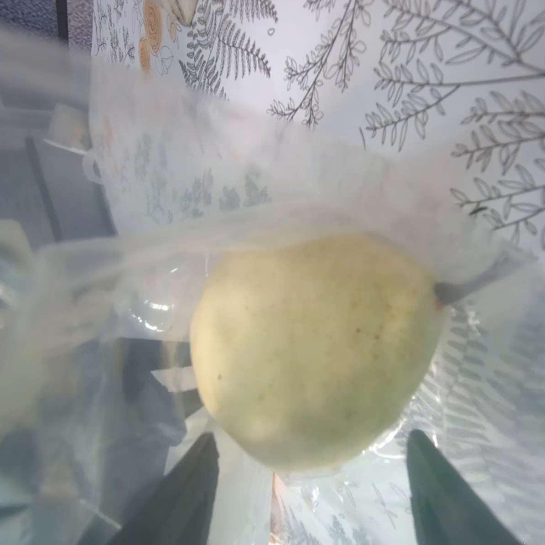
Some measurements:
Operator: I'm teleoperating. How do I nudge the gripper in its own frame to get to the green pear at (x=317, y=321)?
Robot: Right 0.002m / up 0.036m / forward 0.012m.
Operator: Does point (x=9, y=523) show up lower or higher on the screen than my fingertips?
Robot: Lower.
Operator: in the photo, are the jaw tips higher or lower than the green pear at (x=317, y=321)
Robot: Lower.
